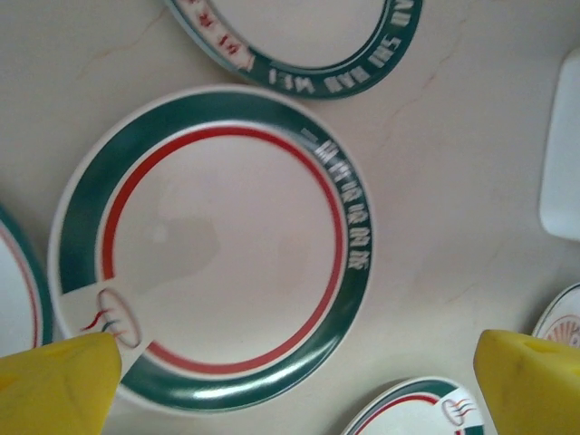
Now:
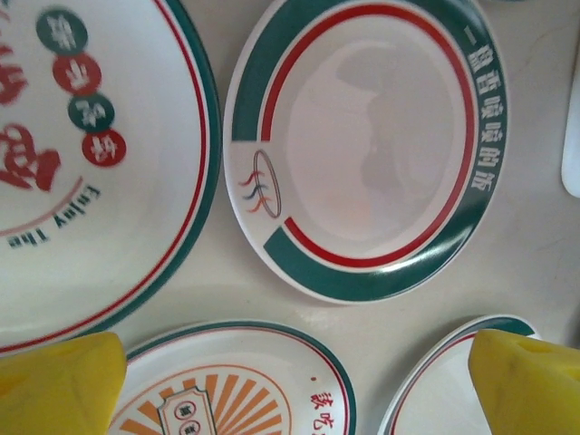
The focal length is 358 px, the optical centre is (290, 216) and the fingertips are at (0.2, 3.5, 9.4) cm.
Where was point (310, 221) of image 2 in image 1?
[179, 338]
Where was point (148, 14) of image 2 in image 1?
out of view
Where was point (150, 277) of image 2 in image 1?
out of view
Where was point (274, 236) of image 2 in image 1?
[135, 367]
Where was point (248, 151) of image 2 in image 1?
[88, 295]
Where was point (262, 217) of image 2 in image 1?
[118, 352]
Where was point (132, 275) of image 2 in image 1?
out of view
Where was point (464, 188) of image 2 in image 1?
[342, 270]
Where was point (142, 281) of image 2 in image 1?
out of view
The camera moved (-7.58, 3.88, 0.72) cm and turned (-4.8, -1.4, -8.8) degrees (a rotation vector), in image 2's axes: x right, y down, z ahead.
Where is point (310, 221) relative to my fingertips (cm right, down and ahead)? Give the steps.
In image 1: (179, 338)
Lens distortion: small
Corrected for the turn = (179, 338) rotated by (4.8, 1.4, 8.8) degrees = (176, 288)
Disparity in x = 176 − 310 = -134 px
Pixels from centre = 176 − 290 = -114 px
Depth = (focal length × move right − pixels from centre × move ahead) ÷ disparity = (358 × (-7.58) − (-114) × 0.72) ÷ (-134) = (-2713.64 − (-82.08)) ÷ (-134) = -2631.56 ÷ (-134) = 19.6 cm
Right of the camera = (x − centre x) × depth ÷ focal length = (310 − 290) × 19.6 ÷ 358 = 1.1 cm
Down from the camera = (y − centre y) × depth ÷ focal length = (221 − 216) × 19.6 ÷ 358 = 0.3 cm
Offset = (right, down, depth) − fingertips = (1.1, 0.3, 19.6) − (0.2, 3.5, 9.4) = (0.9, -3.2, 10.2) cm
Between the fingers? no
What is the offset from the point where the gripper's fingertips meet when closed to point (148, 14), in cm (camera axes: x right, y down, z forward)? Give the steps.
In image 1: out of view, so can't triangulate
Depth ≈ 13.4 cm
Right of the camera ≈ -5.4 cm
Down from the camera ≈ -7.7 cm
Offset = (right, down, depth) − fingertips = (-5.4, -7.7, 13.4) − (0.2, 3.5, 9.4) = (-5.6, -11.2, 4.0) cm
Between the fingers? no
